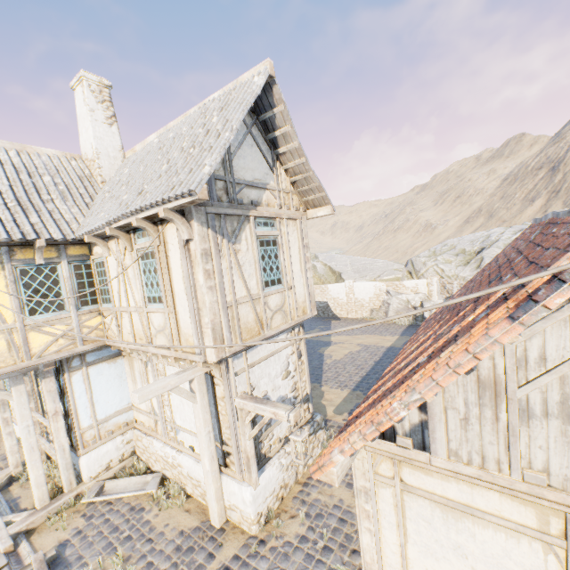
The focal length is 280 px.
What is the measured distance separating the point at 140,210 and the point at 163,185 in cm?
65

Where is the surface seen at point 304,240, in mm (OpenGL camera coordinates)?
(563, 1322, -8375)

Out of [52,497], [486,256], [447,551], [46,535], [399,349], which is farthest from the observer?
[486,256]

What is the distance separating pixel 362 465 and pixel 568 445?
8.37 ft

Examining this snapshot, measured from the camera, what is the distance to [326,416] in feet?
33.8

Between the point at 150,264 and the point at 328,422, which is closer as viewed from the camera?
the point at 150,264

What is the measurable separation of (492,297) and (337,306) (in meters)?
22.0

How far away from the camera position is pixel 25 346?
22.1ft

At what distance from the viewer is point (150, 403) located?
836 centimetres

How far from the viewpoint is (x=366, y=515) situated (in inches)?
177

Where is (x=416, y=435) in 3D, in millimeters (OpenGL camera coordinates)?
(1728, -1985, -3748)

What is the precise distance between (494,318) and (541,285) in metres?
0.49

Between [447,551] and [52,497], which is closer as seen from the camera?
[447,551]

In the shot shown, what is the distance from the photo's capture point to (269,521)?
6441 millimetres

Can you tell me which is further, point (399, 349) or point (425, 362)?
point (399, 349)

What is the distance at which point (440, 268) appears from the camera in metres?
21.2

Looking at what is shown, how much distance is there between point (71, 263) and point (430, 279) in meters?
20.7

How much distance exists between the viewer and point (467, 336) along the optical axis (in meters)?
3.00

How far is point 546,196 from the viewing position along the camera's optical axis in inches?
1855

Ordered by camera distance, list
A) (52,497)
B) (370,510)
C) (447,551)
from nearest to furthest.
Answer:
(447,551) → (370,510) → (52,497)

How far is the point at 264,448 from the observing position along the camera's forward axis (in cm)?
693

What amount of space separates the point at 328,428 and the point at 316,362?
6068 mm

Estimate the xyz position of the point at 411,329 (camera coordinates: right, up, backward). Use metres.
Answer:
(8.49, -3.03, -19.20)
